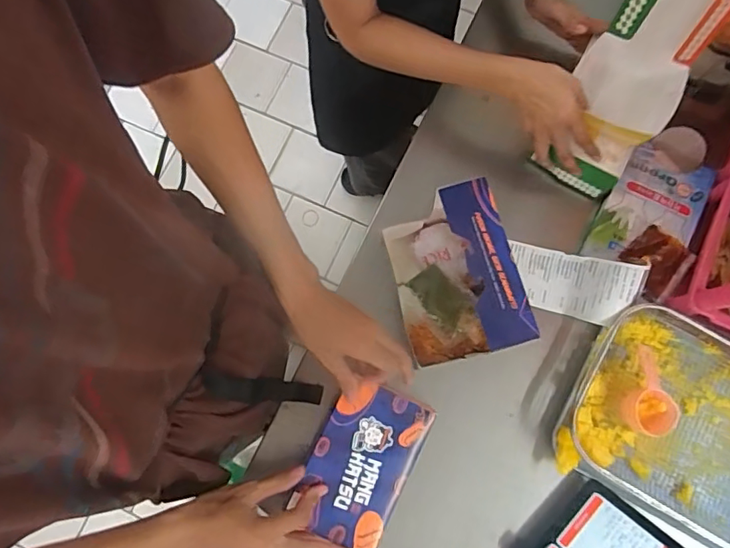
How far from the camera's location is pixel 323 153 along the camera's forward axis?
5.150 ft

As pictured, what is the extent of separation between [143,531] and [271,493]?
125mm

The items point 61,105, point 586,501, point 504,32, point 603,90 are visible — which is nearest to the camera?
point 61,105

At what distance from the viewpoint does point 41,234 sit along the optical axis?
253mm

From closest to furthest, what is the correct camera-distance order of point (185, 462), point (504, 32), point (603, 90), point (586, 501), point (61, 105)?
point (61, 105) < point (185, 462) < point (586, 501) < point (603, 90) < point (504, 32)

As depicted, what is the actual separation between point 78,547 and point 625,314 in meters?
0.621

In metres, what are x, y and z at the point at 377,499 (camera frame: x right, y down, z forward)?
(0.014, 0.247, 0.562)

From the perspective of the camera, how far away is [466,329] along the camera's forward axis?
0.623 metres

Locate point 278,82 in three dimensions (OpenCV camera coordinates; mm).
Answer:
(-271, -597, 1610)

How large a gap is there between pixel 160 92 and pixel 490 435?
1.742ft

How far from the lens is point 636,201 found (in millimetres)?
671

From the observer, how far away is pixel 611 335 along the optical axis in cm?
62.2

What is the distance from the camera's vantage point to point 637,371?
63.7 cm

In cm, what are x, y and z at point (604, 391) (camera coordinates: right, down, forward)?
(29.1, 14.3, 63.1)

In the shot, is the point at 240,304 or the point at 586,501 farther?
the point at 586,501

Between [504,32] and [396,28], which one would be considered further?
[504,32]

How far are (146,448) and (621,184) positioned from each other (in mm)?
628

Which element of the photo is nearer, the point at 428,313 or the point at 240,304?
the point at 240,304

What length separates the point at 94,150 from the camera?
0.941ft

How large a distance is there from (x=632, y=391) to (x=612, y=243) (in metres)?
0.184

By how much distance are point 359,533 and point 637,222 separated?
508 mm

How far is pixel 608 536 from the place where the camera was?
0.566 metres

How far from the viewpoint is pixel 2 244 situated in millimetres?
229
